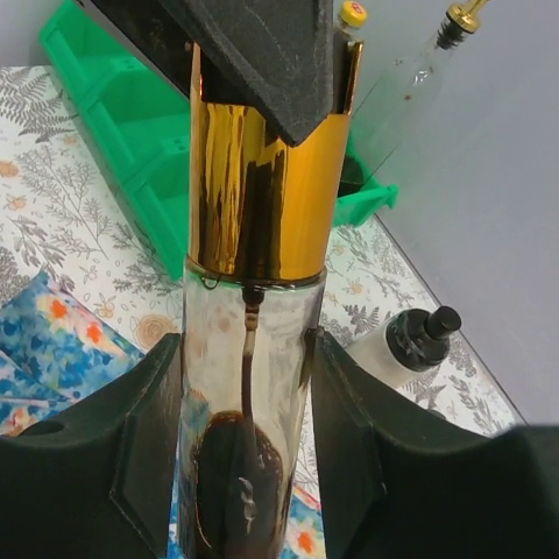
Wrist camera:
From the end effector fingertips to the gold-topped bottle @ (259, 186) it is 0.06 m.
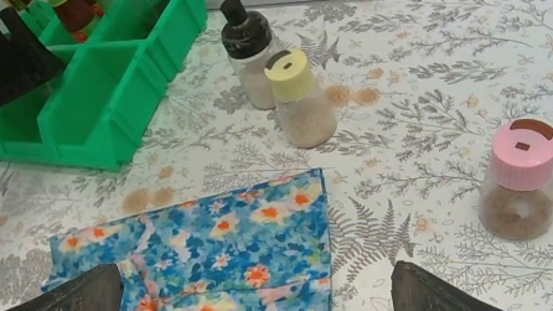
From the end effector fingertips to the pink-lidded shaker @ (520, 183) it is 0.31 m.
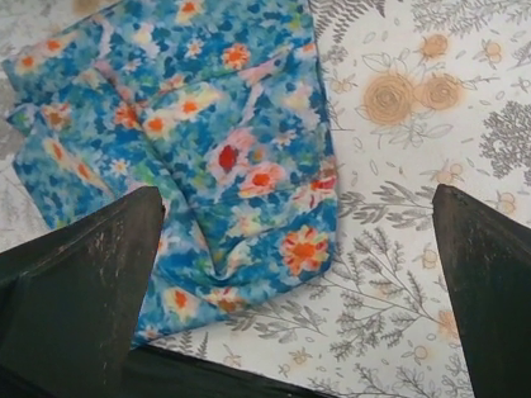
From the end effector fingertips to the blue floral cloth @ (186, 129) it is 0.33 m.
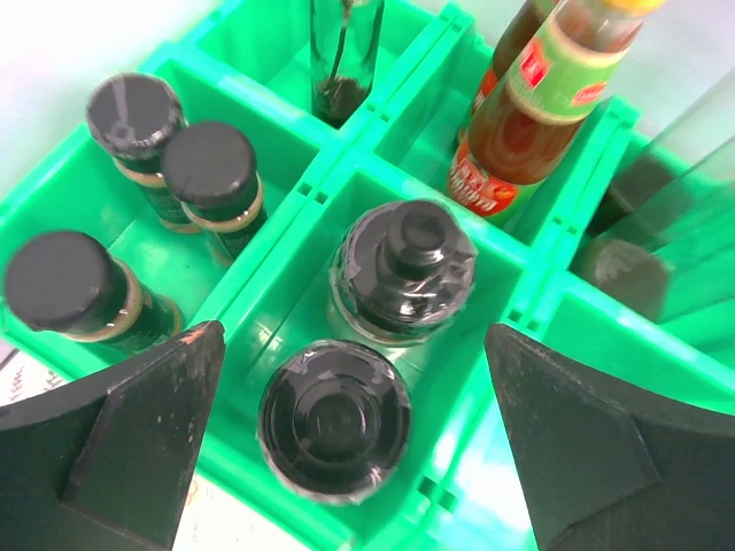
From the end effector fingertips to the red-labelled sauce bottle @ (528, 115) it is 0.13 m.
